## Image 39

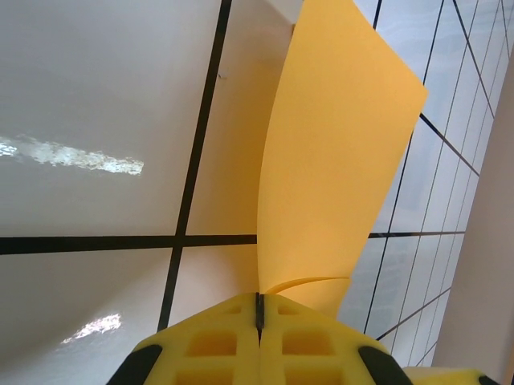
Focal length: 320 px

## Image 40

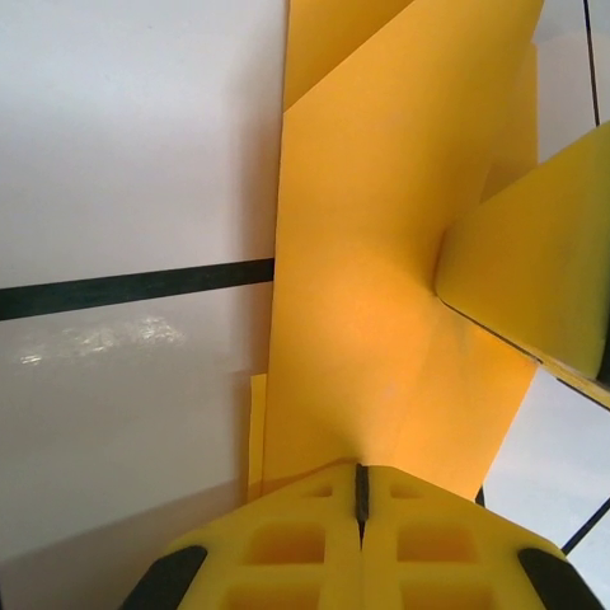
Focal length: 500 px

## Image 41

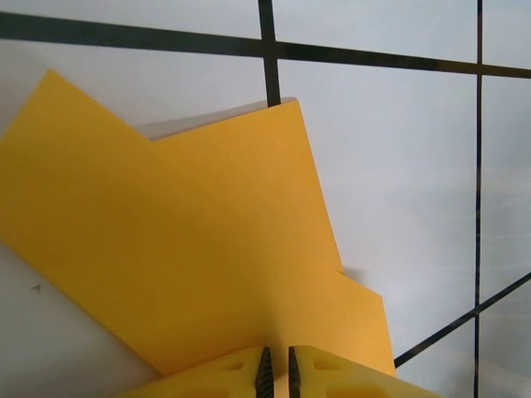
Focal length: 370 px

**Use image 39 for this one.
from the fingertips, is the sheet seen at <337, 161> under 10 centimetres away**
Yes.

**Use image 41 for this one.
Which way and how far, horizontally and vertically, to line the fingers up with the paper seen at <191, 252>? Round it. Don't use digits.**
Two centimetres left, three centimetres up.

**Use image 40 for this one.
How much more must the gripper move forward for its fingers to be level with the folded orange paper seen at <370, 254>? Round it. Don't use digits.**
Two centimetres.

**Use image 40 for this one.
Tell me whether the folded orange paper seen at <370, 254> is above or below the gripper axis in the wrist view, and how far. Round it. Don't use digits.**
Four centimetres up.

